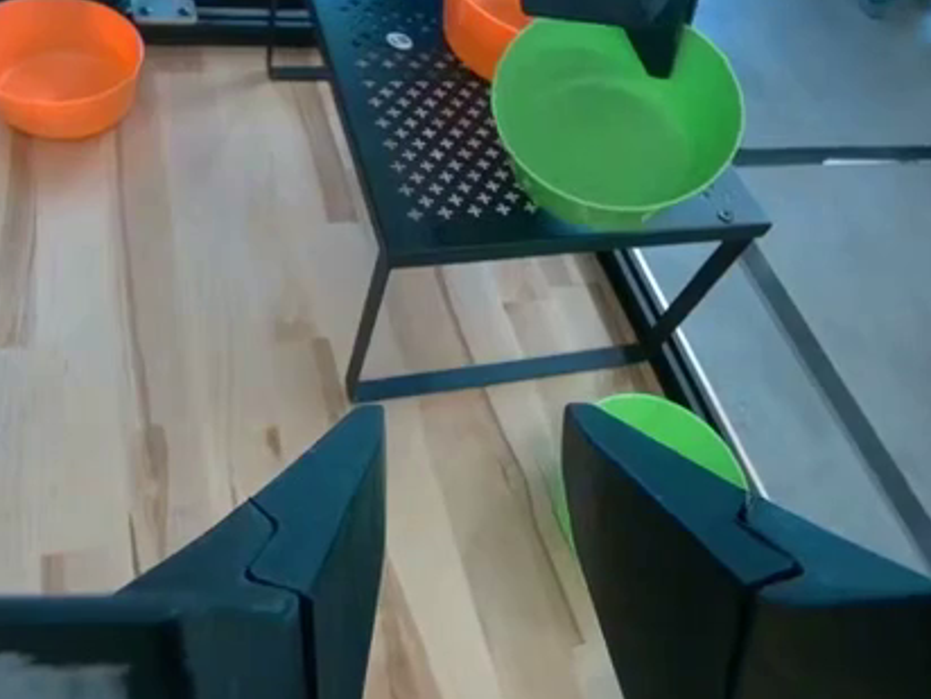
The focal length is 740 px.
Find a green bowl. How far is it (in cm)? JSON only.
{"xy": [618, 134], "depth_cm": 38.8}
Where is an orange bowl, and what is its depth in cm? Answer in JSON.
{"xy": [50, 50], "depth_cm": 56.1}
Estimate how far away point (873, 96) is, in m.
2.58
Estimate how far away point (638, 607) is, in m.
0.08
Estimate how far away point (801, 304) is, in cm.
186.7
